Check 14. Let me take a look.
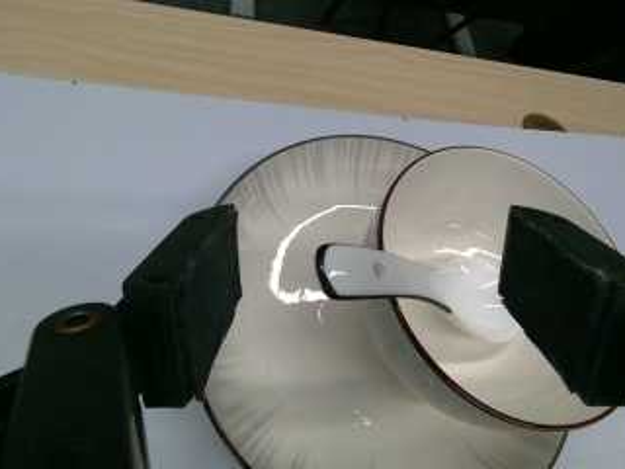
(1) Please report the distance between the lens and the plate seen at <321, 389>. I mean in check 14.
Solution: 0.186 meters.
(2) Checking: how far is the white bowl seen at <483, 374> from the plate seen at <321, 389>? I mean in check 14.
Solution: 0.080 meters.
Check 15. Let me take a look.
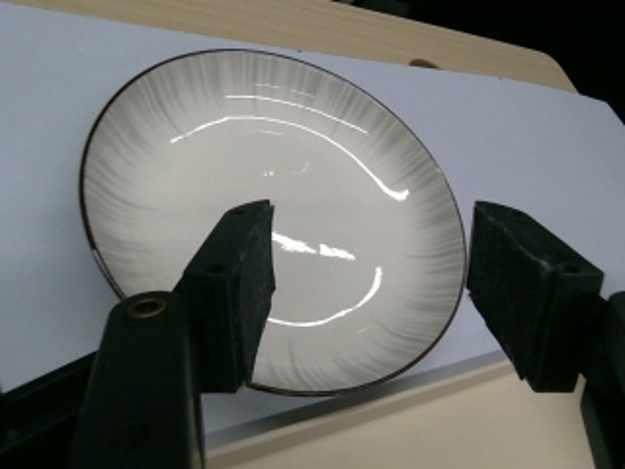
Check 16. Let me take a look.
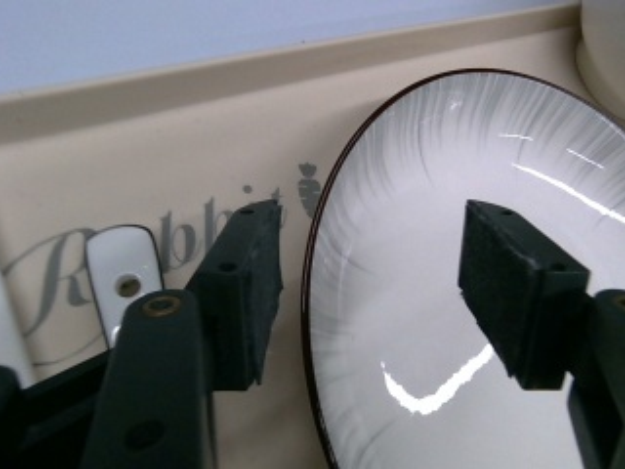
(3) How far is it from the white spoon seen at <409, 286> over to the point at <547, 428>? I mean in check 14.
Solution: 0.062 meters.
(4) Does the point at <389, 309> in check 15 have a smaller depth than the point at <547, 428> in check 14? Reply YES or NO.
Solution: NO.
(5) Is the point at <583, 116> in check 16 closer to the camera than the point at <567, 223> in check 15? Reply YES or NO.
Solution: YES.
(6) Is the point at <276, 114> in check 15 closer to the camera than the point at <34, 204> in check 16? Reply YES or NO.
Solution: NO.
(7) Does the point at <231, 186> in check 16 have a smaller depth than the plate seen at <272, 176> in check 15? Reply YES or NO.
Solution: YES.
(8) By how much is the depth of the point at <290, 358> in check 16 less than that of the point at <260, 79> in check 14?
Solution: 0.171 meters.
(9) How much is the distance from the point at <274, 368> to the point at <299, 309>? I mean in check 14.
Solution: 0.029 meters.
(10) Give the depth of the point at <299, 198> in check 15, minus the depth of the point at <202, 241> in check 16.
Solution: 0.102 meters.
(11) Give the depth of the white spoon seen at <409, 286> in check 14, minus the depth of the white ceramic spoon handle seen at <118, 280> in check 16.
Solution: 0.021 meters.
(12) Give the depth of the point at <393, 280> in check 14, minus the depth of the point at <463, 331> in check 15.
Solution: -0.101 meters.
